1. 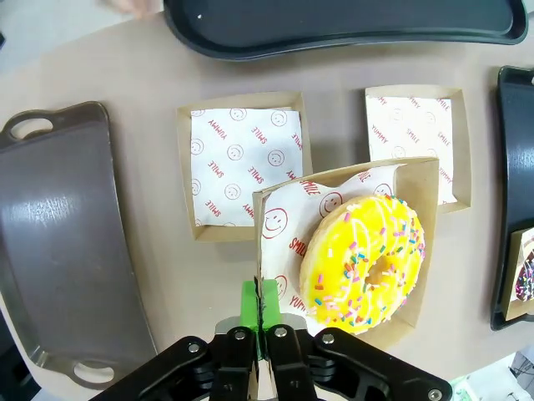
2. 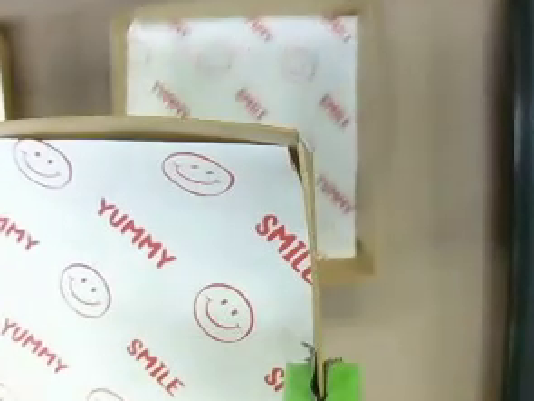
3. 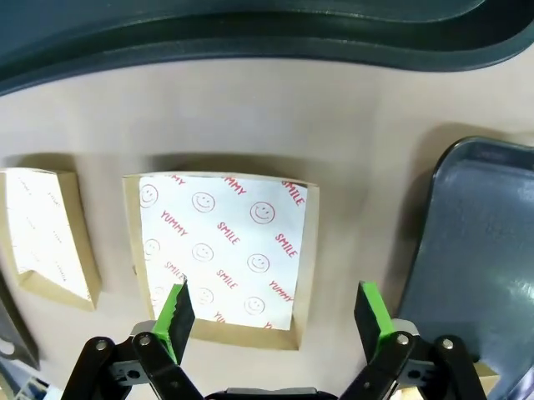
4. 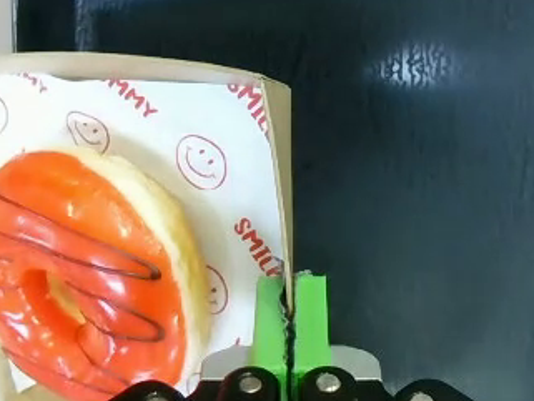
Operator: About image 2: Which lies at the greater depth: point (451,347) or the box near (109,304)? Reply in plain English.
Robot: Checking point (451,347) against the box near (109,304), the farther from the camera turns out to be point (451,347).
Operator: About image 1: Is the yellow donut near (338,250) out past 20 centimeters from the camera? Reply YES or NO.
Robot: NO
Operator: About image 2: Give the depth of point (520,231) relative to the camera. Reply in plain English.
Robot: The scene depth at point (520,231) is 33.7 centimeters.
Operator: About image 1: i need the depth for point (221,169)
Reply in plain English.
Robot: The camera sees point (221,169) at a depth of 33.1 centimeters.
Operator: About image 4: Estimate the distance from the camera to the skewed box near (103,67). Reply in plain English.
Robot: The camera is separated from the skewed box near (103,67) by 16.1 centimeters.
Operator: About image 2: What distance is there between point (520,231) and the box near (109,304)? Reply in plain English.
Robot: The distance of point (520,231) from the box near (109,304) is about 24.1 centimeters.
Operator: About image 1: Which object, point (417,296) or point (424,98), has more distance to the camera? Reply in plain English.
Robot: Seen from the camera, of point (417,296) and point (424,98) the further one is point (424,98).
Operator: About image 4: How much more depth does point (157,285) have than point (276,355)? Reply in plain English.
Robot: With point (276,355) set to zero depth, point (157,285) sits at 4.0 centimeters.
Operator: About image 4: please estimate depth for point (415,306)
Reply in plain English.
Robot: The picture puts point (415,306) at a depth of 29.1 centimeters.
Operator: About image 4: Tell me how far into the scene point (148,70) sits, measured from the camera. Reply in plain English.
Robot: Measured from the camera, point (148,70) is 15.8 centimeters away.
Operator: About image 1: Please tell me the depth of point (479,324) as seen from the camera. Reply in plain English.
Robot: Along the camera's viewing axis, point (479,324) is 36.7 centimeters out.
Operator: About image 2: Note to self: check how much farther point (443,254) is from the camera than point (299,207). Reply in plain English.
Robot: The depth of point (443,254) minus the depth of point (299,207) comes out to 19.9 centimeters.
